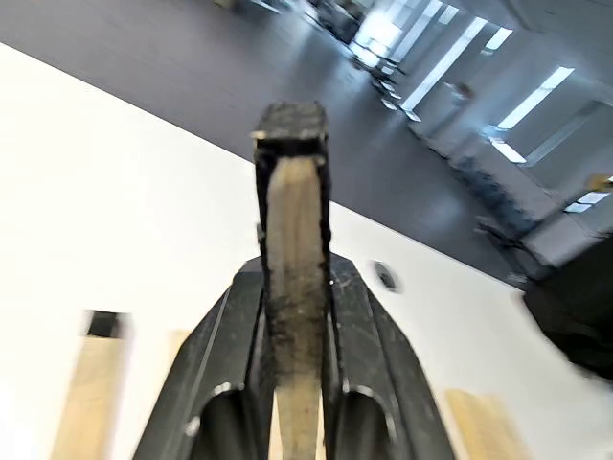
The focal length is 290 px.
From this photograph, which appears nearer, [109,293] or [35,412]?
[35,412]

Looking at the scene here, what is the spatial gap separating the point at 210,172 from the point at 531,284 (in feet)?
2.73

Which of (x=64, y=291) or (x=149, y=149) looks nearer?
(x=64, y=291)

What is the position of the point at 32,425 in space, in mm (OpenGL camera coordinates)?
(-140, -92, -143)

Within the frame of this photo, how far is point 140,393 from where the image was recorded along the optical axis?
0.594ft

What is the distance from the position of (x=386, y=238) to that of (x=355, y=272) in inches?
18.66

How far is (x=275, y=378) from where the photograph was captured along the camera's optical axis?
7.1 cm

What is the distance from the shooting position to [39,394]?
0.15m

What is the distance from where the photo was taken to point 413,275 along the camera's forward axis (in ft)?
1.63

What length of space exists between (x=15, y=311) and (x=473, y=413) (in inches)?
16.20

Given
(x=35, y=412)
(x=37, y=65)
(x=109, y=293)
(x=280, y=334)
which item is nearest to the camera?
(x=280, y=334)

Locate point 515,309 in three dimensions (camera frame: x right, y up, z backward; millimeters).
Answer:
(498, -151, -696)

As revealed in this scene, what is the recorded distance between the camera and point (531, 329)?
67.0 cm

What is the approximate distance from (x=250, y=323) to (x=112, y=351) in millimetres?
161

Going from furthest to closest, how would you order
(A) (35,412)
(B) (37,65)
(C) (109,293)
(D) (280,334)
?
1. (B) (37,65)
2. (C) (109,293)
3. (A) (35,412)
4. (D) (280,334)

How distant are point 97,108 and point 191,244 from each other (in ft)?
0.63

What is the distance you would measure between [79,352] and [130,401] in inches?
1.65

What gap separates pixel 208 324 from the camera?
0.205 ft

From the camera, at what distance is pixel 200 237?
0.29 meters

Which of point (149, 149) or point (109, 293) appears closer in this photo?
point (109, 293)

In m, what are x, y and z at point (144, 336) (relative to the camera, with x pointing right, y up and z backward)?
(-0.114, -0.063, -0.203)

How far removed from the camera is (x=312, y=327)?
0.07 m

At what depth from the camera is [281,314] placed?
0.06 m
